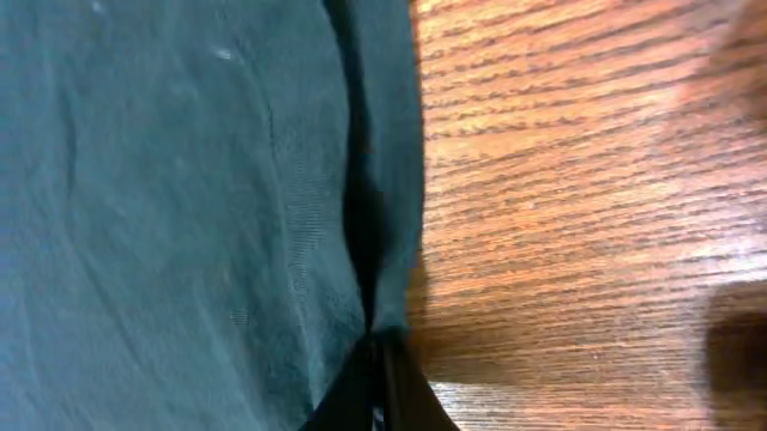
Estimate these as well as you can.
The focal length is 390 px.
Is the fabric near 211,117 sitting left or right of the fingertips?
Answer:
Looks like left.
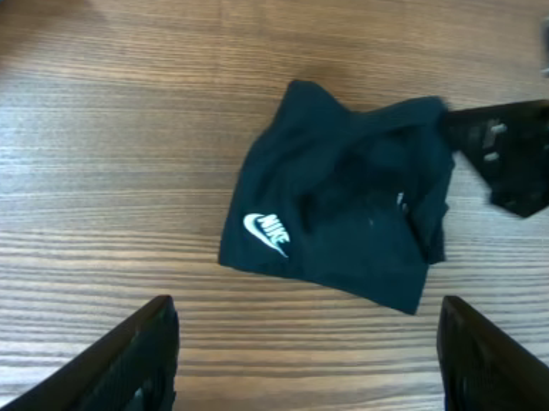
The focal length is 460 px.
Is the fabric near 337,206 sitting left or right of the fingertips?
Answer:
Looks like right.
